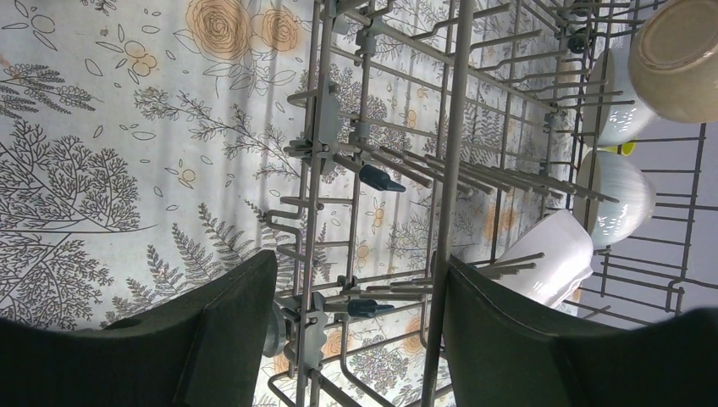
<question>Does the beige bowl located at x=674, y=50 lie closer than 20 centimetres to the tips of the claw? (Y/N)</question>
<answer>N.</answer>
<question>What distance lies between the white bowl located at x=557, y=237 and the tips of the gripper? Reply in plain English.</question>
<answer>About 22.0 centimetres straight-line.</answer>
